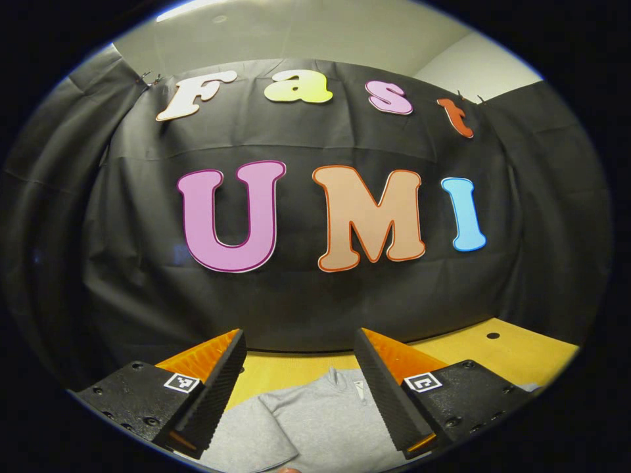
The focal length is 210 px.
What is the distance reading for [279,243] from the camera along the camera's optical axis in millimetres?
515

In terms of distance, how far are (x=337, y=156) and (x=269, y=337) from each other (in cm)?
61.2

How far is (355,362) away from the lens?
47.8 centimetres

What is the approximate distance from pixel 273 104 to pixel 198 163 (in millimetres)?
321

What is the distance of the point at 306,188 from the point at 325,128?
23.7cm

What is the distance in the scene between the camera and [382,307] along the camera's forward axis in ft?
1.758

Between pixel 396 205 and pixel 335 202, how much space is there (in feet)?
0.565

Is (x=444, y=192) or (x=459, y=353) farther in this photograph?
(x=444, y=192)

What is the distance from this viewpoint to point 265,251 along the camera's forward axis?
51.1 centimetres

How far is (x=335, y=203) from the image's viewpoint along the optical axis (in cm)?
52.7

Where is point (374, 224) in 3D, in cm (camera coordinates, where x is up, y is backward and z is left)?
(3.6, -53.7, -15.7)

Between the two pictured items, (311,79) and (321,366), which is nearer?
(321,366)

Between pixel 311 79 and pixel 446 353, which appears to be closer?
pixel 446 353

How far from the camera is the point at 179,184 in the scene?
1.613 ft

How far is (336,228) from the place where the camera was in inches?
20.71

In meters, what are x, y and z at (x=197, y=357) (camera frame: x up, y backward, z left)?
(-0.076, -0.084, 0.064)

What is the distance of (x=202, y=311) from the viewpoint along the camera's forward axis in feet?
1.650

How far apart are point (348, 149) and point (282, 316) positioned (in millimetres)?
560

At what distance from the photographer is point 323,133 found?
1.813 feet

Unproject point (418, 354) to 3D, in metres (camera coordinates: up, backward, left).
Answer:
(-0.076, -0.092, -0.061)

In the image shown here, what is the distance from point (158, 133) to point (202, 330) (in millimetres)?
758
